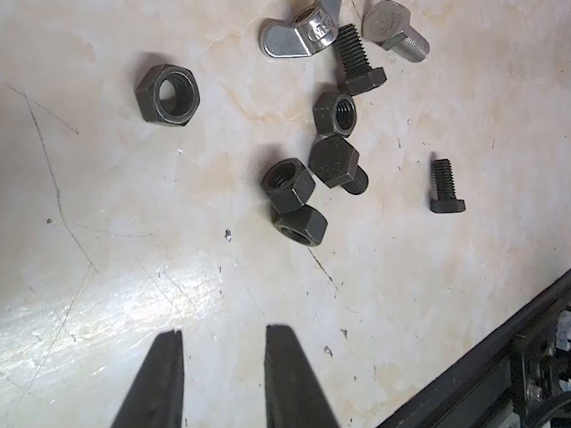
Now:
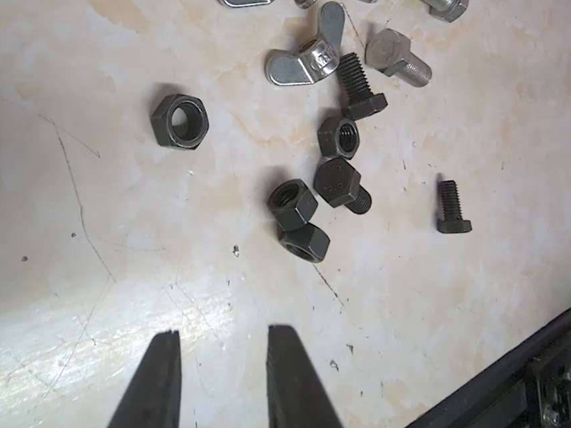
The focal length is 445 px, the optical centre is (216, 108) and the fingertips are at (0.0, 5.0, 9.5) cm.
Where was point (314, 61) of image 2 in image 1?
[312, 32]
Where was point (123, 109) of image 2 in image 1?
[104, 81]
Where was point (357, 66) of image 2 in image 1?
[356, 39]
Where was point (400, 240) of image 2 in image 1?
[394, 220]
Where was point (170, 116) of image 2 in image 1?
[157, 89]
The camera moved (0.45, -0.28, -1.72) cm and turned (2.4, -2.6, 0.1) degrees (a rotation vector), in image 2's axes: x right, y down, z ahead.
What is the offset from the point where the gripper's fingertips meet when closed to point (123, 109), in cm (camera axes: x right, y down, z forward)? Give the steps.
Match in image 1: (104, 81)
Lens distortion: small
Corrected for the turn = (104, 81) rotated by (-2.4, 2.6, -0.1) degrees = (125, 100)
Shift in y = 100 - 109 = -9 px, too small to triangulate
Depth by eye ≈ 17.7 cm
Right of the camera = (x - centre x) × depth / focal length = (123 - 216) × 17.7 / 445 = -3.7 cm
Down from the camera = (y - centre y) × depth / focal length = (109 - 108) × 17.7 / 445 = 0.0 cm
Offset = (right, down, depth) - fingertips = (-3.7, 0.0, 17.7) - (0.0, 5.0, 9.5) = (-3.7, -5.0, 8.2) cm
Between the fingers? no
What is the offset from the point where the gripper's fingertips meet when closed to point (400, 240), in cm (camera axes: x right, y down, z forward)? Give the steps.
Match in image 1: (394, 220)
Lens distortion: small
Corrected for the turn = (394, 220) rotated by (-2.4, 2.6, -0.1) degrees = (420, 242)
Shift in x = 420 - 400 = 20 px
Pixels from centre = 420 - 216 = 204 px
Depth = (focal length × move right - pixels from centre × move ahead) / shift = (445 × 0.45 - 204 × (-1.72)) / 20 = (200.25 - (-350.88)) / 20 = 551.13 / 20 = 27.6 cm
Right of the camera ≈ 11.4 cm
Down from the camera ≈ 7.7 cm
Offset = (right, down, depth) - fingertips = (11.4, 7.7, 27.6) - (0.0, 5.0, 9.5) = (11.4, 2.7, 18.1) cm
Between the fingers? no
